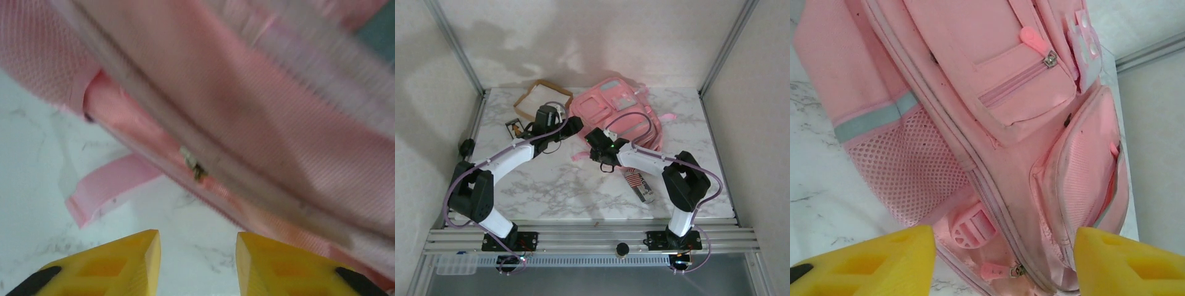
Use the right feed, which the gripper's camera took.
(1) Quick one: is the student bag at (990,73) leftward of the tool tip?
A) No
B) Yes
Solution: B
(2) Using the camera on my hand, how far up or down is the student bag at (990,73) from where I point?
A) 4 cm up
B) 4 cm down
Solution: A
